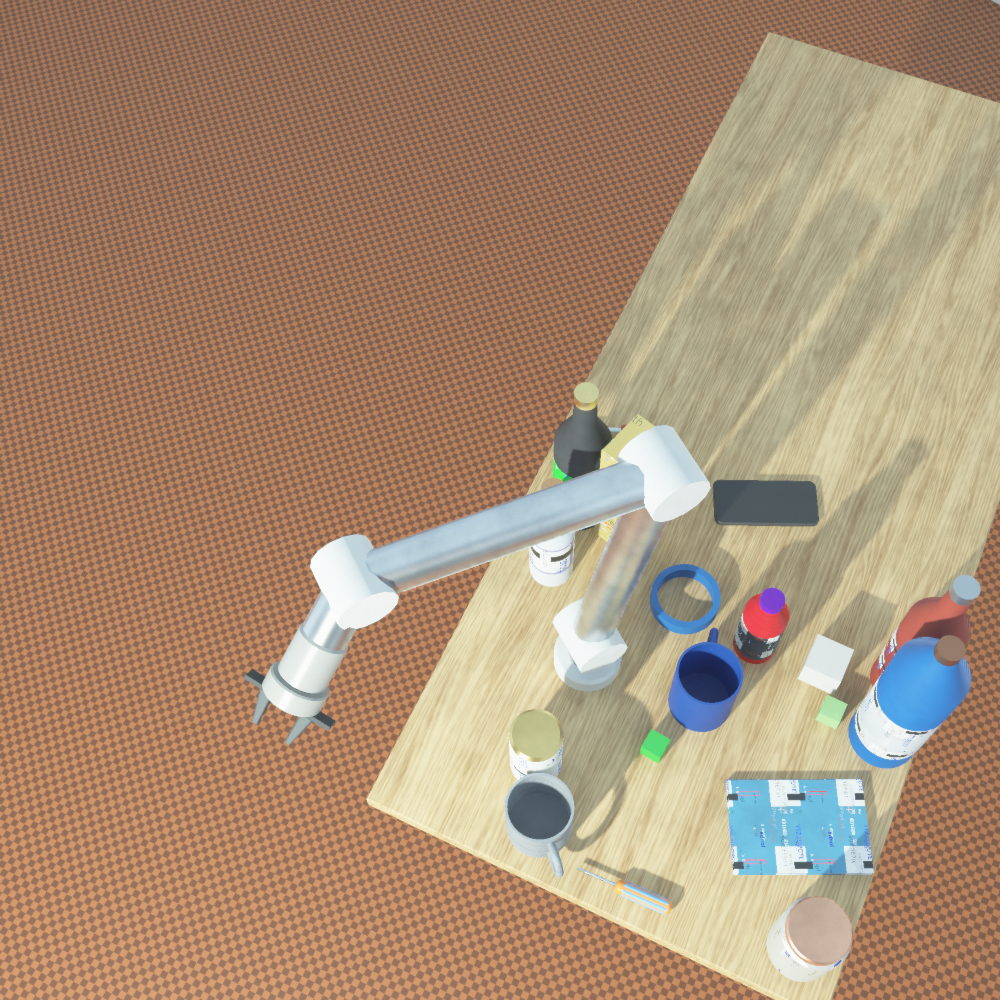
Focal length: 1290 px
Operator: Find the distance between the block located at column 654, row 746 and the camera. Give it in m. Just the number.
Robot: 1.64
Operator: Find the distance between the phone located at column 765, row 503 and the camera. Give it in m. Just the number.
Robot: 1.82
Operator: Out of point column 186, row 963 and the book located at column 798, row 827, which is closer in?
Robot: book located at column 798, row 827
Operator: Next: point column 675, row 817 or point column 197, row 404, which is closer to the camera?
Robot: point column 675, row 817
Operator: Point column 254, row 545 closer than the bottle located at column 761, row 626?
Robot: no
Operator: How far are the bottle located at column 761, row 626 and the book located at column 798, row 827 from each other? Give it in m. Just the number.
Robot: 0.25
